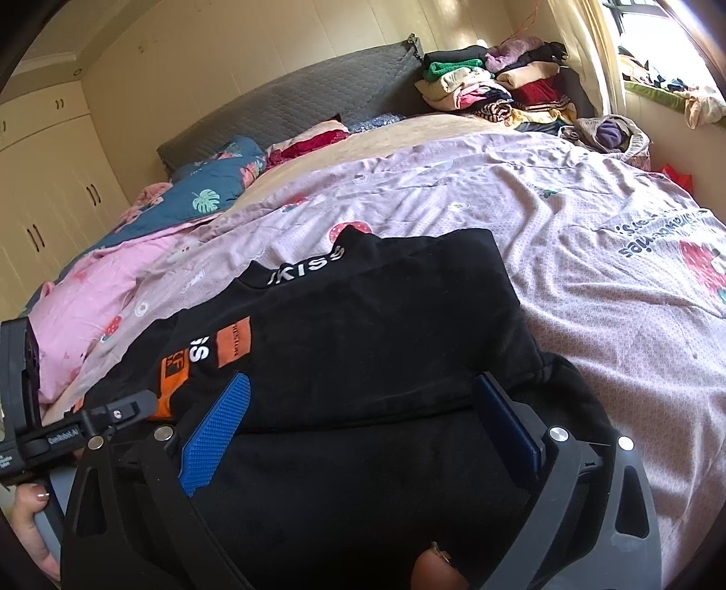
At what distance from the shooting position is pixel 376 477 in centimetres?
11.9

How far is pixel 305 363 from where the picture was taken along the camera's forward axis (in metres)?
0.196

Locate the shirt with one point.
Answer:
(385, 327)

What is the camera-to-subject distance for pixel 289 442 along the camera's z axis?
0.150m

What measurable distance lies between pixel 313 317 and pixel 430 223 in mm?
181

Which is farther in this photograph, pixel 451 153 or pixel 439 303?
pixel 451 153

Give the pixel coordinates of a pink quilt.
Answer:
[100, 299]

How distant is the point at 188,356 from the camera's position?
0.242 meters

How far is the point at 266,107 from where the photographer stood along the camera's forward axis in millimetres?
1541

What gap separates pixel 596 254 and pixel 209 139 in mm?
2266

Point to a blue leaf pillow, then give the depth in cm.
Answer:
(204, 195), 86.3 cm

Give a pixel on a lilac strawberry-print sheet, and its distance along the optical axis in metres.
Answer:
(590, 218), 0.221 metres

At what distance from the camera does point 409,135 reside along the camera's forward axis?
92.7 centimetres

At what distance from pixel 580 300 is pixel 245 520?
10.37 inches

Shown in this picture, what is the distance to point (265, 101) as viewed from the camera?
1523mm

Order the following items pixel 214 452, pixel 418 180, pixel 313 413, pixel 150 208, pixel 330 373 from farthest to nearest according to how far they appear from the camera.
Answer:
pixel 150 208 > pixel 418 180 > pixel 330 373 > pixel 313 413 > pixel 214 452

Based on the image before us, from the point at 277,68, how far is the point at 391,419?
2341mm

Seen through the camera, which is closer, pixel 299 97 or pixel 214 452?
pixel 214 452

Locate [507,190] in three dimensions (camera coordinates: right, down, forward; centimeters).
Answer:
(20.1, -14.7, 32.4)

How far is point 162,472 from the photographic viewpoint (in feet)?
0.154

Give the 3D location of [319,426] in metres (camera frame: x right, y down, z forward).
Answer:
(-0.025, 0.078, 0.154)
